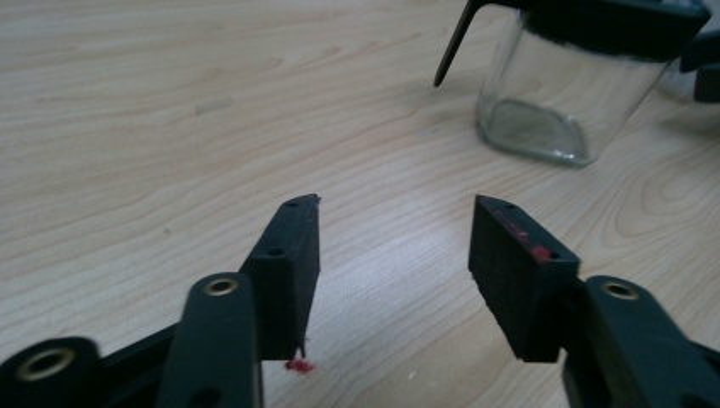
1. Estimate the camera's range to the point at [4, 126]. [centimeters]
18.1 centimeters
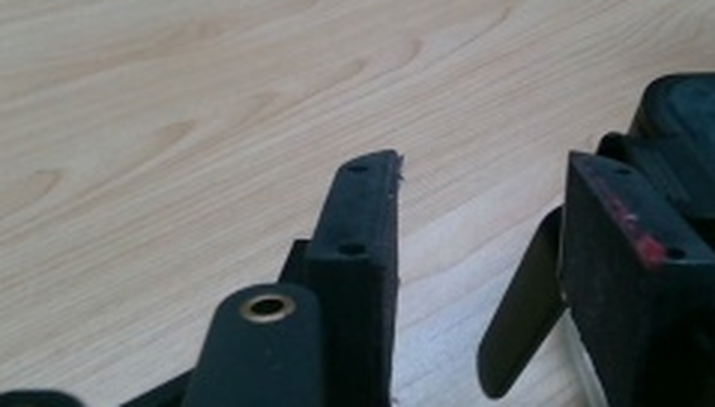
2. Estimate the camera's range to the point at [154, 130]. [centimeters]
25.6 centimeters
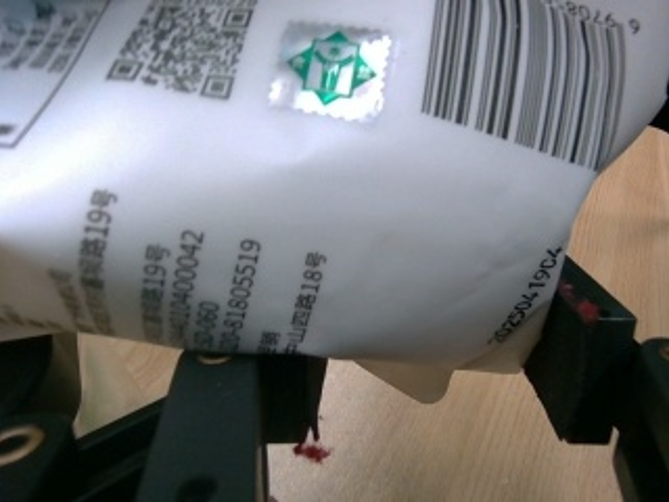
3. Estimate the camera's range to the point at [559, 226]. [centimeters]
6.3 centimeters
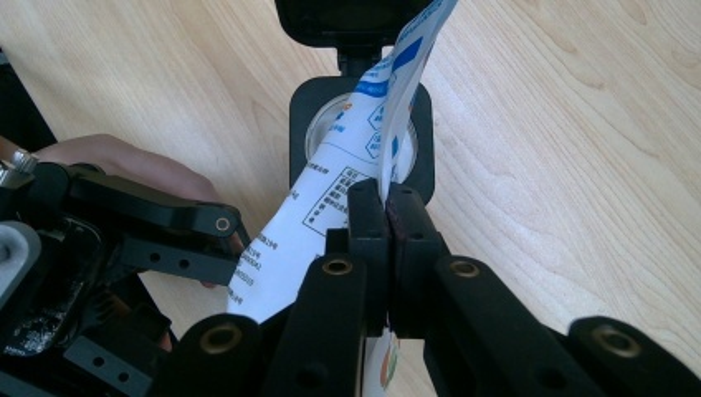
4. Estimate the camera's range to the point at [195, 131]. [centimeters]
26.8 centimeters
